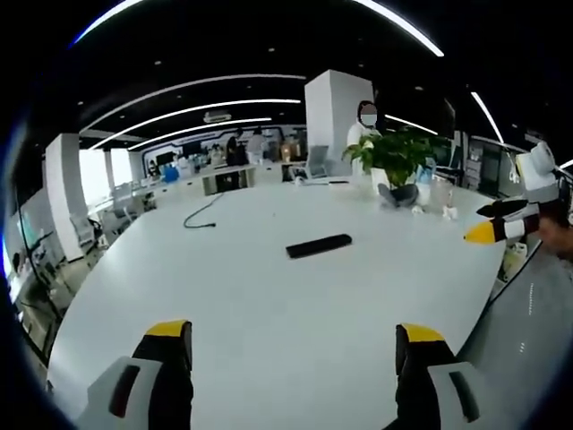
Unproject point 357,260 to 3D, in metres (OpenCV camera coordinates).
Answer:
(0.123, 0.058, 0.364)

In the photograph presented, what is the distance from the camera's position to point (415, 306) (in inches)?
9.11

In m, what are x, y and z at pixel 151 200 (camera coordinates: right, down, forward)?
(-2.262, -0.487, 2.296)

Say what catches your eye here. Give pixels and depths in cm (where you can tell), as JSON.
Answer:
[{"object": "slim black remote control", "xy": [318, 245], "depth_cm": 41.3}, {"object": "large white table", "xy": [232, 295], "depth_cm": 29.4}, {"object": "dark cable", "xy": [185, 223]}, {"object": "potted green plant", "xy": [395, 161], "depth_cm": 63.0}]

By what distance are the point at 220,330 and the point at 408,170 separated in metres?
0.779

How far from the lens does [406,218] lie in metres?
0.545

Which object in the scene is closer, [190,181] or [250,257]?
[250,257]

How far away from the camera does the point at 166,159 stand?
13.755 ft

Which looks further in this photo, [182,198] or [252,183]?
[252,183]

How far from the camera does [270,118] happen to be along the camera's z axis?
16.601ft

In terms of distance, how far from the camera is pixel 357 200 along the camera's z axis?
0.745 meters

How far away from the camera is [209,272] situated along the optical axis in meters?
0.353

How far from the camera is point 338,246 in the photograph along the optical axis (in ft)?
1.373

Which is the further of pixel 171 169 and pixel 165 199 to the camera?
pixel 171 169

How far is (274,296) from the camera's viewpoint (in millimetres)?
288

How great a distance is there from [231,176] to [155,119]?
2.851 m

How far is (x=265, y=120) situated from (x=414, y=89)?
433.3 centimetres

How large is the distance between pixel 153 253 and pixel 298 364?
0.500 m
